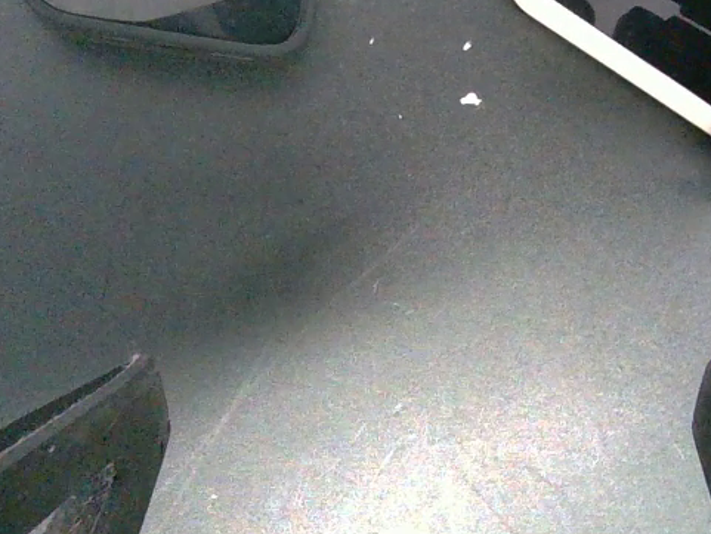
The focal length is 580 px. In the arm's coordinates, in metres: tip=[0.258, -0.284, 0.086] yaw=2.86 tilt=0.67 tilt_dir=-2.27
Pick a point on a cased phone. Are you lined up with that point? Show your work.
Cased phone: pixel (648, 0)
Going straight down, the gripper lands at: (349, 348)
Error right in the image ≈ 0.099 m
Error up in the image ≈ 0.116 m
Image right, in the arm's axes = (cos(yaw), sin(yaw)) = (cos(2.86), sin(2.86)) = (-0.961, 0.278)
Image up, in the arm's axes = (-sin(yaw), cos(yaw)) = (-0.278, -0.961)
Move = error right · image right + error up · image up = 0.099 · (-0.961, 0.278) + 0.116 · (-0.278, -0.961) = (-0.127, -0.084) m
Goal = tip + move = (0.258, -0.284) + (-0.127, -0.084) = (0.131, -0.368) m
Distance to move = √((-0.127)² + (-0.084)²) = 0.152 m
Lined up (within 0.02 m)? 0.152 ≥ 0.02, so no
